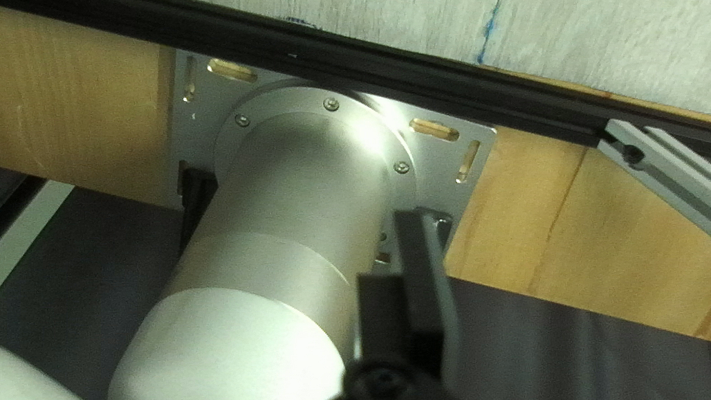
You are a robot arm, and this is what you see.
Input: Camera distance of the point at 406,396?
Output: 10.2 centimeters
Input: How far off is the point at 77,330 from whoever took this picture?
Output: 68.2 centimeters
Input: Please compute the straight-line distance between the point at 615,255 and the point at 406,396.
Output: 38.7 centimeters
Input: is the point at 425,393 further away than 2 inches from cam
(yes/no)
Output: Yes
